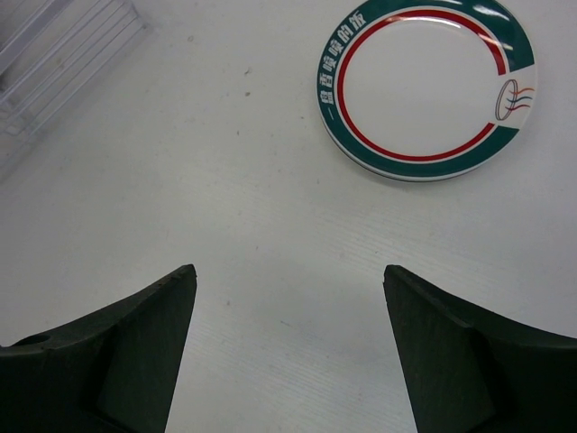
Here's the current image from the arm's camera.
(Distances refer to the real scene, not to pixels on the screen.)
The estimated distance from pixel (157, 44) to pixel (438, 333) is 0.466 m.
The depth of pixel (118, 170) exceeds that of pixel (79, 340) by 0.343 m.
Pixel (135, 168) is at a depth of 0.412 m.
The camera sees pixel (322, 280) at a depth of 0.352 m.
